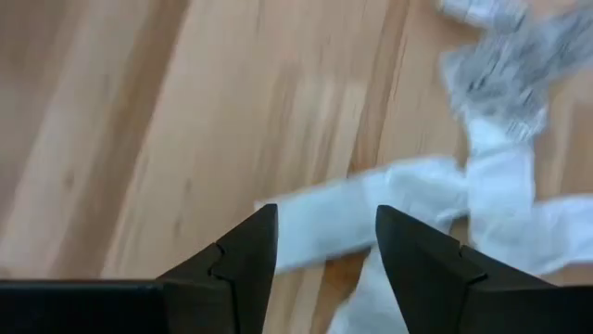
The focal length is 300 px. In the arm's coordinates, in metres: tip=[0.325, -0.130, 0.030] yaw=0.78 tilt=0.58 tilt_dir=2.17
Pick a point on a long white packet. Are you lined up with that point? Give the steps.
Long white packet: at (352, 220)
Where the gripper would land: (317, 224)
Error right in the picture: about 0.016 m
Error up in the picture: about 0.001 m
Picture right, in the arm's axes = (cos(yaw), sin(yaw)) = (cos(0.78), sin(0.78)) = (0.711, 0.703)
Picture up, in the arm's axes = (-sin(yaw), cos(yaw)) = (-0.703, 0.711)
Move = error right * picture right + error up * picture up = 0.016 * (0.711, 0.703) + 0.001 * (-0.703, 0.711) = (0.011, 0.012) m
Target = tip + move = (0.325, -0.130) + (0.011, 0.012) = (0.336, -0.118) m
Distance to move = sqrt(0.011^2 + 0.012^2) = 0.016 m
Lined up (within 0.02 m)? 0.016 < 0.02, so yes
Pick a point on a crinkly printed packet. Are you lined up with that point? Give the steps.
Crinkly printed packet: at (501, 69)
Where the gripper would land: (317, 224)
Error right in the picture: about 0.079 m
Error up in the picture: about 0.065 m
Picture right, in the arm's axes = (cos(yaw), sin(yaw)) = (cos(0.78), sin(0.78)) = (0.711, 0.703)
Picture up, in the arm's axes = (-sin(yaw), cos(yaw)) = (-0.703, 0.711)
Move = error right * picture right + error up * picture up = 0.079 * (0.711, 0.703) + 0.065 * (-0.703, 0.711) = (0.010, 0.102) m
Target = tip + move = (0.325, -0.130) + (0.010, 0.102) = (0.335, -0.028) m
Distance to move = sqrt(0.010^2 + 0.102^2) = 0.102 m
Lined up (within 0.02 m)? 0.102 >= 0.02, so no
